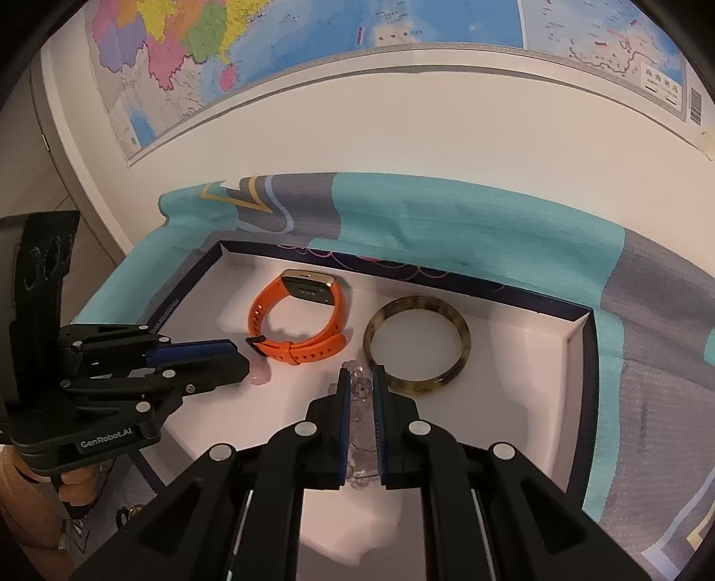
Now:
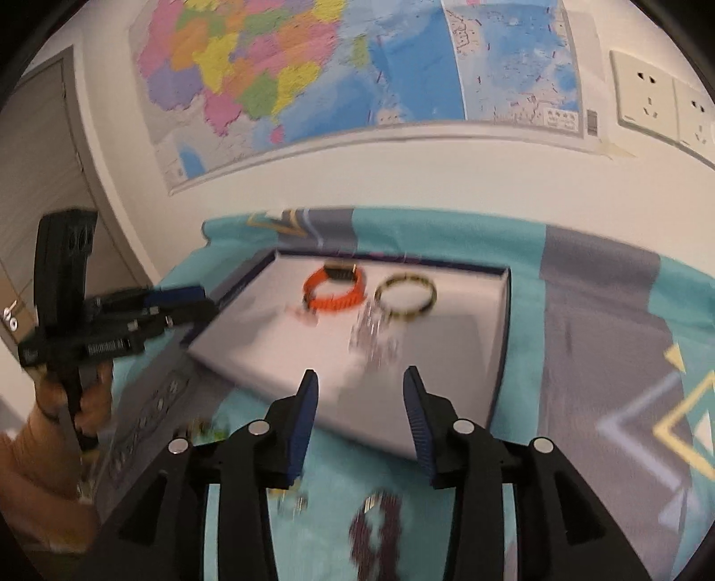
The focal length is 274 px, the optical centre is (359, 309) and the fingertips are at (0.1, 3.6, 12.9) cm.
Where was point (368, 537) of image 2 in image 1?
out of view
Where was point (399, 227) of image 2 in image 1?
[407, 205]
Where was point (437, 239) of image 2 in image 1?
[466, 229]
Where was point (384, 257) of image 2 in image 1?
[383, 261]
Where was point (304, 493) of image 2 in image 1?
out of view
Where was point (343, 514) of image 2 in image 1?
out of view
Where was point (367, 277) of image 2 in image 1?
[352, 300]
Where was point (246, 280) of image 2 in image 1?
[178, 294]
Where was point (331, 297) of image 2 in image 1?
[291, 337]
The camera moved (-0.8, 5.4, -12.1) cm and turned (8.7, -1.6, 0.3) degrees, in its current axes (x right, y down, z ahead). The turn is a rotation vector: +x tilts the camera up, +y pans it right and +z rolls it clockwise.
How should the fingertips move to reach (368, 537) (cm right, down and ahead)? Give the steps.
In image 1: out of view, so can't triangulate
Estimated depth ≈ 12.3 cm
Right of the camera ≈ 0.5 cm
Down from the camera ≈ 13.8 cm
From the fingertips = (right, down, depth) - fingertips = (0.5, 13.8, 12.3) - (0.1, 3.6, 12.9) = (0.4, 10.2, -0.6) cm
Between the fingers? no
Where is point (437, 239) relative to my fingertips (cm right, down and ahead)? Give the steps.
In image 1: (466, 229)
Lens distortion: small
With the camera's turn undone = (466, 229) rotated by (-8.7, 1.6, -0.3) degrees = (471, 271)
Disparity in x = 471 - 437 = 34 px
Pixels from centre = 471 - 359 = 112 px
Depth = (focal length * move right - pixels from centre * move ahead) / disparity = (274 * (-0.8) - 112 * (-12.1)) / 34 = (-219.2 - (-1355.2)) / 34 = 1136 / 34 = 33.4 cm
Right of the camera ≈ 10.0 cm
Down from the camera ≈ -8.9 cm
From the fingertips = (right, down, depth) - fingertips = (10.0, -8.9, 33.4) - (0.1, 3.6, 12.9) = (9.9, -12.5, 20.5) cm
Between the fingers? no
